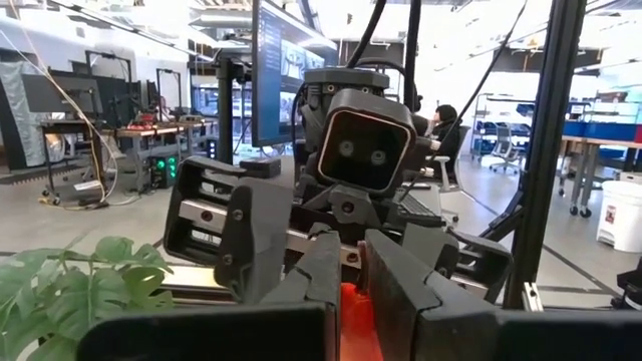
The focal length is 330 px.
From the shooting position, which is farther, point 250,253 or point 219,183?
point 219,183

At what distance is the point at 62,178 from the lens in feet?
13.70

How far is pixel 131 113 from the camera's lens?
452.3cm

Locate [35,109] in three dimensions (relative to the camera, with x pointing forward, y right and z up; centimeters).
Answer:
(352.4, -315.9, 81.0)

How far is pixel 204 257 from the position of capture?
0.615 feet

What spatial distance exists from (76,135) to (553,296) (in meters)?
5.26

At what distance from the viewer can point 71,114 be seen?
383.6 cm

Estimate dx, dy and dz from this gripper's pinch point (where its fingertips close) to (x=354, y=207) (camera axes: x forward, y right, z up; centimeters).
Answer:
(7.3, 0.7, 0.6)

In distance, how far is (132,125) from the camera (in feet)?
14.62

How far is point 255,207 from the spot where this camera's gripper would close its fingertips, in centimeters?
6.2

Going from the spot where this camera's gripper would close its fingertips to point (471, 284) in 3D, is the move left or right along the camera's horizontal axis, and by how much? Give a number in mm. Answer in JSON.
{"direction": "right", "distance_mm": 72}

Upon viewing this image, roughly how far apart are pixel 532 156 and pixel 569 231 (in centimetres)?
381.2

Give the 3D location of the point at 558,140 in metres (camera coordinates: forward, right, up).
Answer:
(0.517, 0.378, 0.069)

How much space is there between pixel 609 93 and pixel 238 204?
6019mm

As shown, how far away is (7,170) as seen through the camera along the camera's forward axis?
461.9cm

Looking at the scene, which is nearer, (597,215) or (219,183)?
(219,183)

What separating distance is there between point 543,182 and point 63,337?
656mm

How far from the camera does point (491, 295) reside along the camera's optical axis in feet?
0.58

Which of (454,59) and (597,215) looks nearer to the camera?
(597,215)

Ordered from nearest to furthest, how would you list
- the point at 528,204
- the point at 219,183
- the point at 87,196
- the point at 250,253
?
the point at 250,253
the point at 219,183
the point at 528,204
the point at 87,196

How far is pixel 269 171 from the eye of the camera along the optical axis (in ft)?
3.58

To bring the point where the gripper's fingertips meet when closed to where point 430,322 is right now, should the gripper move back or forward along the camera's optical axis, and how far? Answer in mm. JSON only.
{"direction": "back", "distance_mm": 55}

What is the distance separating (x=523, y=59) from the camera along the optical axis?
4980 mm

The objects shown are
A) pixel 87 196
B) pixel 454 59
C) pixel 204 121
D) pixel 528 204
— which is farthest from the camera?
pixel 204 121

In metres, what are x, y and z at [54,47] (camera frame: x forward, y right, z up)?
(4.632, -3.877, 1.961)

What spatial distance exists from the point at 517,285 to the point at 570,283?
8.238ft

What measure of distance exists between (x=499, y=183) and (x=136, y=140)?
208.58 inches
